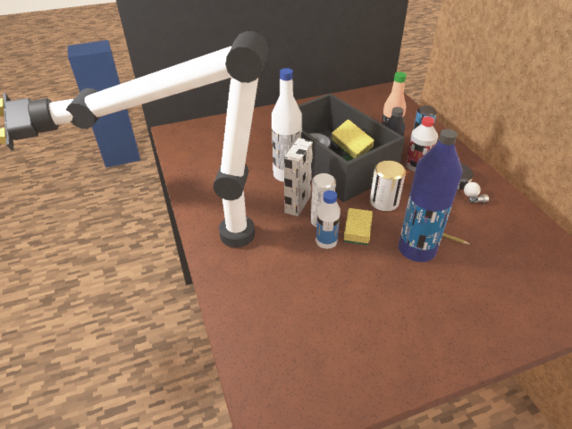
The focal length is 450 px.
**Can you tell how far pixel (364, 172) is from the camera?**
3.8 feet.

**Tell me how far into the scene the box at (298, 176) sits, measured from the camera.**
3.5 feet.

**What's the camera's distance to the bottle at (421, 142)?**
4.0 feet.

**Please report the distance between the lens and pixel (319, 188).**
3.3 feet.

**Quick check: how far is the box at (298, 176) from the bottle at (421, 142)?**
1.2 feet.

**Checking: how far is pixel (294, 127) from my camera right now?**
3.7 feet.

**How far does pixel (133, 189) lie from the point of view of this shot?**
8.1 feet.

